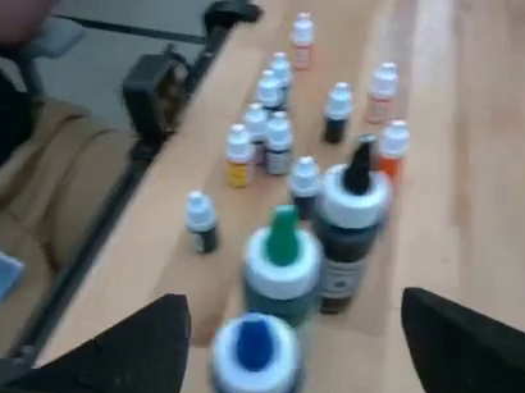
A robot reported the white cap at (339, 101) as the less distant object compared with the blue-capped bottle at (258, 375). Was that report accurate?
(a) no (b) yes
(a) no
From the camera's view, which side of the blue-capped bottle at (258, 375) should I push, right or left, to slide it away from the white cap at (339, 101)?
(a) left (b) right
(b) right
Compared with the blue-capped bottle at (258, 375), does the white cap at (339, 101) need the focus ring turned more toward minimum focus?
(a) no (b) yes
(a) no
Suppose the white cap at (339, 101) leans over sideways onto the blue-capped bottle at (258, 375). Which side of the white cap at (339, 101) should be propped, left or right, camera's view?
(a) left (b) right
(a) left
